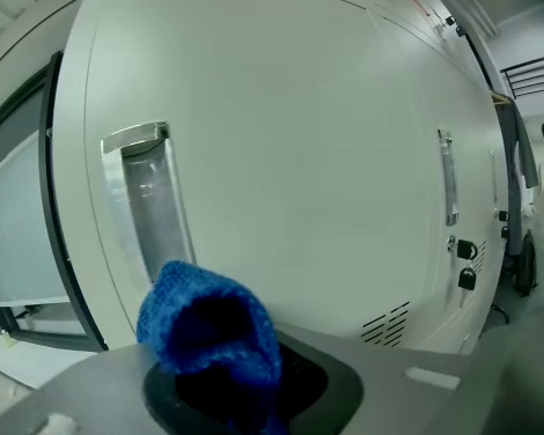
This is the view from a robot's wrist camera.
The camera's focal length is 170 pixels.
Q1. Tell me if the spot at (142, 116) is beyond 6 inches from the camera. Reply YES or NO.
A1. NO

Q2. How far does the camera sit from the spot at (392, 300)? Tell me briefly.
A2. Roughly 5.5 inches.

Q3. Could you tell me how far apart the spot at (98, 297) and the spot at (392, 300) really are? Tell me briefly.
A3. Around 9.1 inches, point to point.

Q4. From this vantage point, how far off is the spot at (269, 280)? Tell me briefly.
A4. 4.0 inches, roughly.

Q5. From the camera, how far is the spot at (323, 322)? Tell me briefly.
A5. Looks like 4.6 inches.

